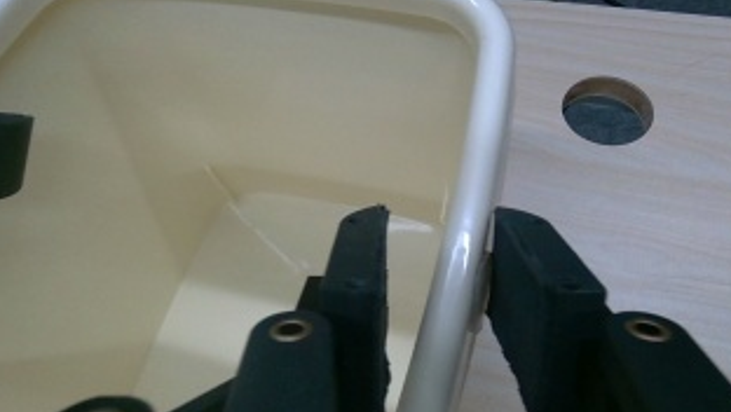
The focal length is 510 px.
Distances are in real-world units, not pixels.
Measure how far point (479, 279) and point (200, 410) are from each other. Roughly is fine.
~2 inches

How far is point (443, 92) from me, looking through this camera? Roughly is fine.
~7 inches

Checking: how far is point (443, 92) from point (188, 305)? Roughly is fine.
~6 inches

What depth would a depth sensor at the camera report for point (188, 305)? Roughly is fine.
~10 inches

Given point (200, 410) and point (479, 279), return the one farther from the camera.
Point (479, 279)

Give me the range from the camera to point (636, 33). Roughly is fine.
~12 inches

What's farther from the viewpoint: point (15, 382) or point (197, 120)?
Point (197, 120)

